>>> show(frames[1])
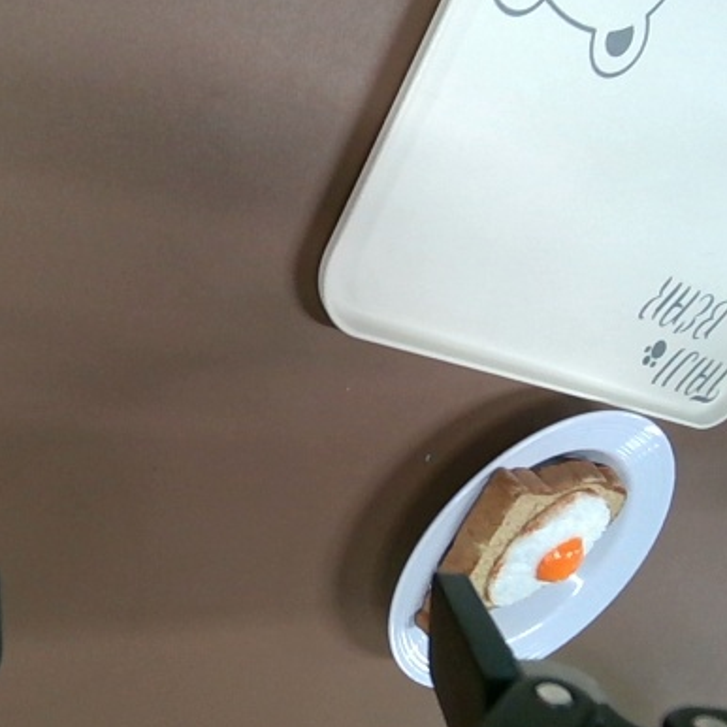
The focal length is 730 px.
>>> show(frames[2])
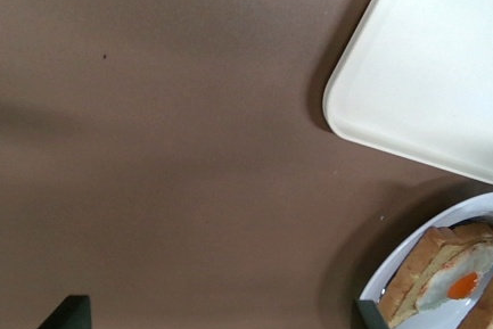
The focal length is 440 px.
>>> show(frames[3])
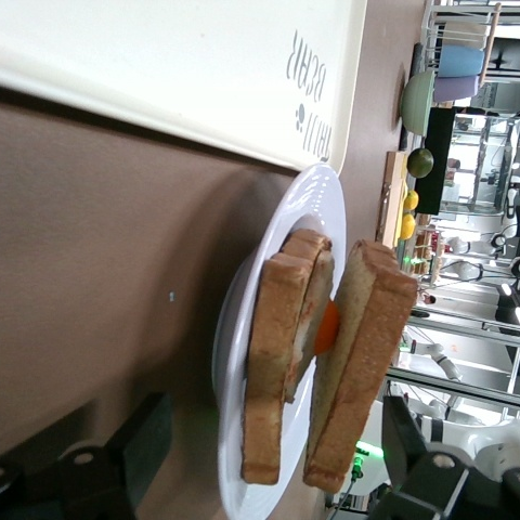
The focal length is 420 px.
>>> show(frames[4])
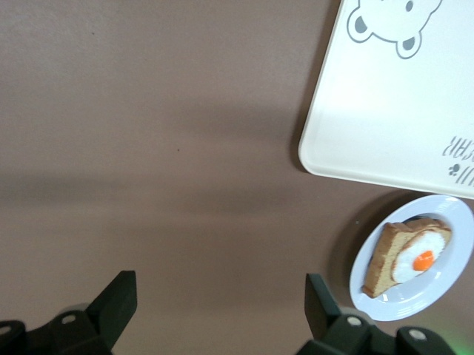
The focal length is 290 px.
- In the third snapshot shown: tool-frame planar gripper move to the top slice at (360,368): Right by 37 mm, up by 11 mm.
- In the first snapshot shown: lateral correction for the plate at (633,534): Right.
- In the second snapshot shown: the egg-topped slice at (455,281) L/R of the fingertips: Right.
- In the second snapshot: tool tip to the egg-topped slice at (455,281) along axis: 229 mm.
